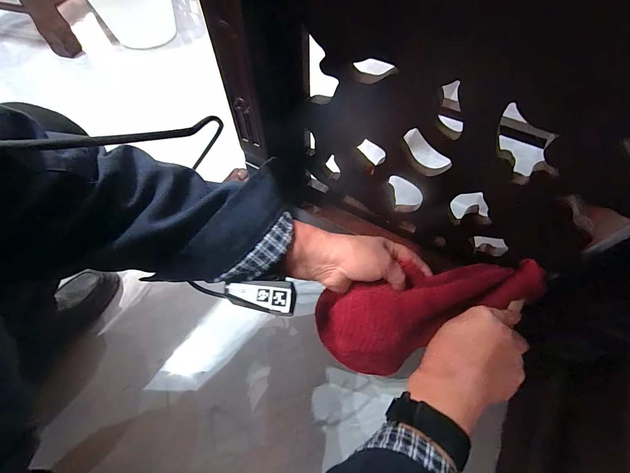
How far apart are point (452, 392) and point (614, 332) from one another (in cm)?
19.4

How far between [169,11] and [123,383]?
3.567ft

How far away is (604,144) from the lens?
233 mm

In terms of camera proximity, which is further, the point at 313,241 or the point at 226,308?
the point at 226,308

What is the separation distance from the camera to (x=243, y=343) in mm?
554

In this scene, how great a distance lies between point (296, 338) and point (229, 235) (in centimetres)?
34.4

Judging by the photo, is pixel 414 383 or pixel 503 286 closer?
pixel 414 383

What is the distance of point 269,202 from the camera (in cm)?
28.3

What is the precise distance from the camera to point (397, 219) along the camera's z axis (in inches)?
16.75

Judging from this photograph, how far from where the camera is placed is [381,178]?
1.306ft

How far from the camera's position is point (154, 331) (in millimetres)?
564

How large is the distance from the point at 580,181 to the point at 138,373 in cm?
66.6

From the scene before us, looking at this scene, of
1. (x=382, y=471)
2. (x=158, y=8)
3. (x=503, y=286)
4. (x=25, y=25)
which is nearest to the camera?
(x=382, y=471)

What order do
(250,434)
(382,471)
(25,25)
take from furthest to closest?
(25,25), (250,434), (382,471)

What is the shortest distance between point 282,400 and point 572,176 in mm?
501

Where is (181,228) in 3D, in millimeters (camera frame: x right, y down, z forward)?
(-111, -7, 249)

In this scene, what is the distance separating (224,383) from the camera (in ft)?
1.727

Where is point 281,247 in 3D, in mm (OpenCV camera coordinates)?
(-32, 10, 281)

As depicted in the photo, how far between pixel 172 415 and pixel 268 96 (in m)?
0.523

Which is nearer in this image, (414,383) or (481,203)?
(414,383)

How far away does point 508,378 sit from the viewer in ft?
0.884

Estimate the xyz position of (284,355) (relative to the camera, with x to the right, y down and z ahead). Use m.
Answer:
(-0.055, 0.215, 0.542)

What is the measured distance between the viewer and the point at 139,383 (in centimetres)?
52.1
